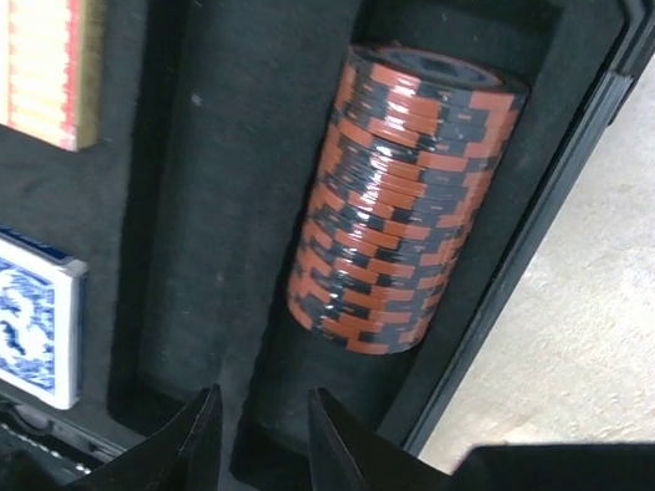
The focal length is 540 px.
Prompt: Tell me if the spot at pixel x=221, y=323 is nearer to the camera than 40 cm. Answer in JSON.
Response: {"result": true}

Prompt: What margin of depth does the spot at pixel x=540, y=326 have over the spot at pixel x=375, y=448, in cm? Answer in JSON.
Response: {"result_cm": 10.4}

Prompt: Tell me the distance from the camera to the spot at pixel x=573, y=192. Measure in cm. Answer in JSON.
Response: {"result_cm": 17.4}

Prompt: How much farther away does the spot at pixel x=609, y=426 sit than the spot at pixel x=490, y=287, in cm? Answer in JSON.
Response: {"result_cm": 6.6}

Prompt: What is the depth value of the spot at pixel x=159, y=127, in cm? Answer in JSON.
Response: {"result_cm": 15.6}

